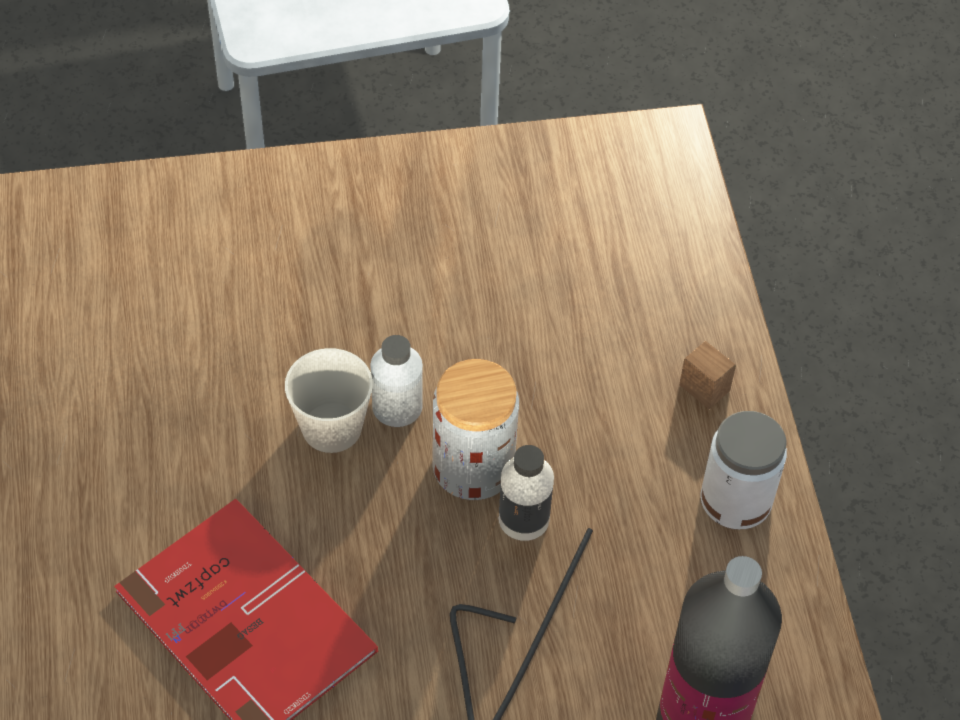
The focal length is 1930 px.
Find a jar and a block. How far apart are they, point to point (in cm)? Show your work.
Jar: pixel (744, 470), depth ≈ 191.8 cm
Block: pixel (707, 374), depth ≈ 206.0 cm
Difference across the image ≈ 9.6 cm
Depth difference = 206.0 − 191.8 = 14.2 cm
Straight-line distance = √(difference across the image² + depth difference²) = √(9.6² + 14.2²) = 17.1 cm
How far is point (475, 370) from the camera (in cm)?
194.2
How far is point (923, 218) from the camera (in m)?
3.312
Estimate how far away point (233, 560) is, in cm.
196.4
